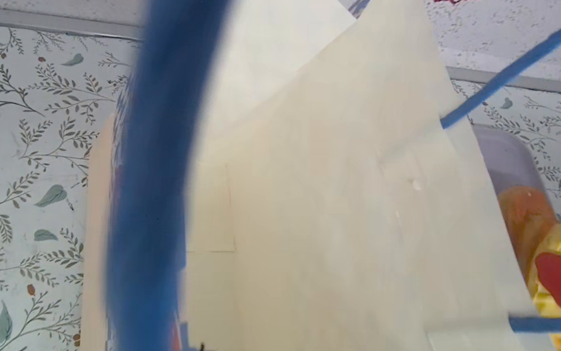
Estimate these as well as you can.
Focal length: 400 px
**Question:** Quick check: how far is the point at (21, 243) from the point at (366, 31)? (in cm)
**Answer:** ~35 cm

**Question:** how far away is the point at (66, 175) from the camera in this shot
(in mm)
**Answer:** ~388 mm

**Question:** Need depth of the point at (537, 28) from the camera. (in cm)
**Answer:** ~65 cm

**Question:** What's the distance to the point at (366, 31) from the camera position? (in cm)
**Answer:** ~22 cm

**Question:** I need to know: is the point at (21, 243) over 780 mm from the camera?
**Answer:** no

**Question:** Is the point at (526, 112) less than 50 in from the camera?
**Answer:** yes

